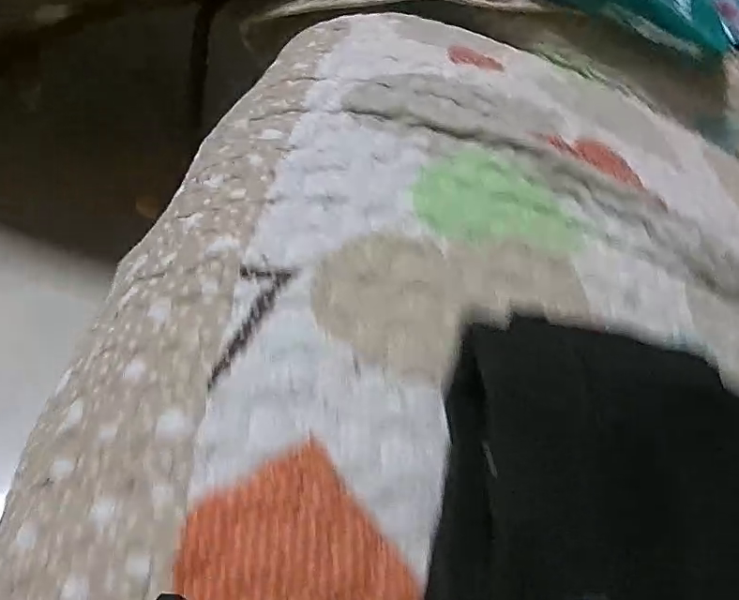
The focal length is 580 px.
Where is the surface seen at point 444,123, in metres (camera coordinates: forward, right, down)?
(0.330, 0.043, -0.106)

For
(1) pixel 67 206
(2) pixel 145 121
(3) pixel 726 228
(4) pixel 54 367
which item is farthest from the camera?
(2) pixel 145 121

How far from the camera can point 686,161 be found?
41.9 cm

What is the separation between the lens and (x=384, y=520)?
0.586 ft

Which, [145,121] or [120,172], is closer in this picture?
[120,172]

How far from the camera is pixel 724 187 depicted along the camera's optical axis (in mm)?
418

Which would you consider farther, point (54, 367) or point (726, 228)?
point (54, 367)

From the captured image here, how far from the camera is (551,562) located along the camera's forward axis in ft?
0.422

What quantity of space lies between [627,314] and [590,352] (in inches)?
5.01

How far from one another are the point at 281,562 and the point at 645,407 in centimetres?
12.5

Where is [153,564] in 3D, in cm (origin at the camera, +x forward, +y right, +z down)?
(16.0, -7.0, 8.1)

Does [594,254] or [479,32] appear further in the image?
[479,32]

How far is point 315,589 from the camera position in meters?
0.160

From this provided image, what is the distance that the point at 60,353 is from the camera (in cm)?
56.8

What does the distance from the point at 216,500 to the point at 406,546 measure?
0.065 metres

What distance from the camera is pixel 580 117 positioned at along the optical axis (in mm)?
398

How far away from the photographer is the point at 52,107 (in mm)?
847

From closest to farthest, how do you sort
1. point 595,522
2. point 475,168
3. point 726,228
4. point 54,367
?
point 595,522
point 475,168
point 726,228
point 54,367

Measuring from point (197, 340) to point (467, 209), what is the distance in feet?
0.486

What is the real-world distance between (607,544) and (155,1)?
0.532m

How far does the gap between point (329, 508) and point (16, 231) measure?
2.239 feet

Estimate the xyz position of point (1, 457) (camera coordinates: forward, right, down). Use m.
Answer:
(0.478, -0.370, 0.134)

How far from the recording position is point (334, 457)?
0.190 m
